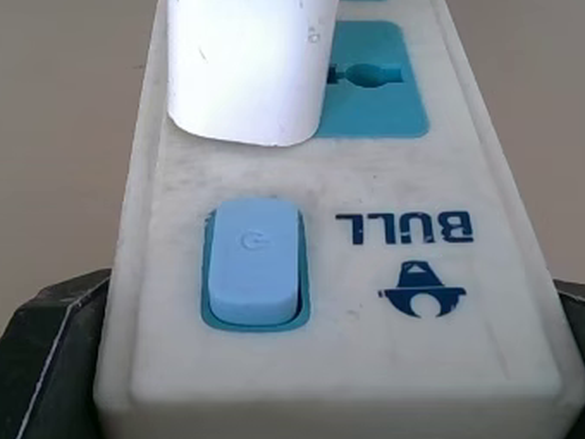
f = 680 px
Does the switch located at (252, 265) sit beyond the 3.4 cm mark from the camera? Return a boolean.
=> true
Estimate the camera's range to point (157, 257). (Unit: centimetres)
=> approximately 8 cm
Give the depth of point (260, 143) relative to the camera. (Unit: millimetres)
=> approximately 97 mm
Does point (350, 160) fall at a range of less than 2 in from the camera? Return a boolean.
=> false
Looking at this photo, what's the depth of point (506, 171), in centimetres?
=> approximately 10 cm
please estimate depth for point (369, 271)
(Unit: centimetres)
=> approximately 8 cm
